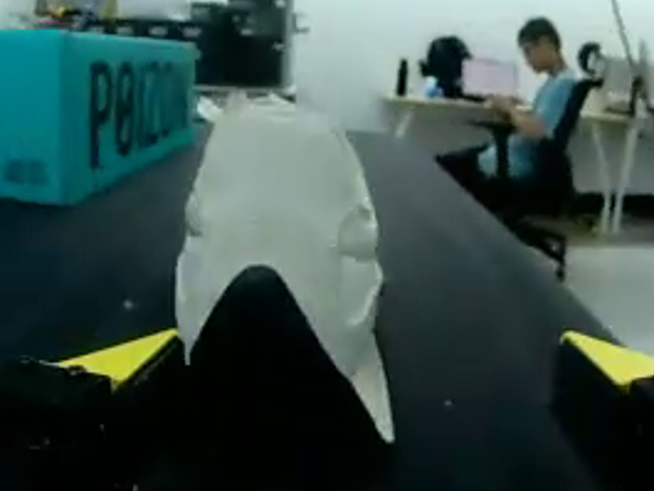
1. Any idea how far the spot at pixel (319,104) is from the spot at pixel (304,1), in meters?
0.7 m
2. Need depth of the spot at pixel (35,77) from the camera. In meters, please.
0.4 m
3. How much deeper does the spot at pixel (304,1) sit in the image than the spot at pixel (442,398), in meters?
2.8 m
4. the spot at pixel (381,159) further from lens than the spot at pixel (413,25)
no
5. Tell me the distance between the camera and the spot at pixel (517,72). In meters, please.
3.0 m
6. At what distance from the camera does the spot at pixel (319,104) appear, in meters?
3.3 m
